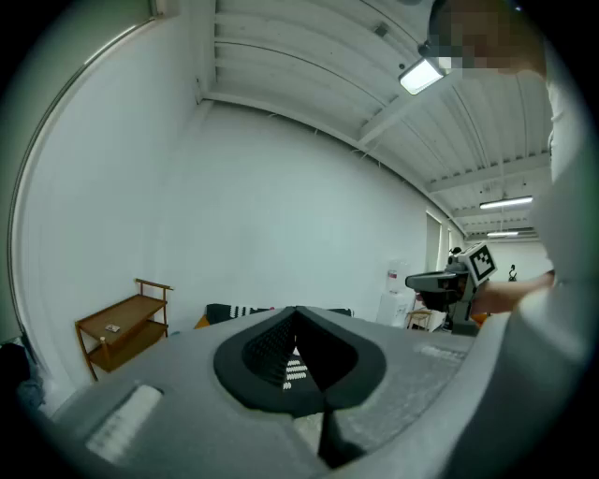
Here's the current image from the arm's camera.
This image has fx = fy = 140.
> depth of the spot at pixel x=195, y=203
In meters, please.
Maybe 1.13 m.
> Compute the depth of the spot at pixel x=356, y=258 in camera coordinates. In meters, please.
1.69 m from the camera.
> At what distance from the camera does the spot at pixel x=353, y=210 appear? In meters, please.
About 1.75 m from the camera.
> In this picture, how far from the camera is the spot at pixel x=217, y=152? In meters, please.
The spot at pixel x=217, y=152 sits about 1.23 m away.
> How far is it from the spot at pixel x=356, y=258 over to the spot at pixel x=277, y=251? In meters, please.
My estimate is 0.99 m.
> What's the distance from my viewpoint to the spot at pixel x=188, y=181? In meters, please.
Depth: 1.11 m.
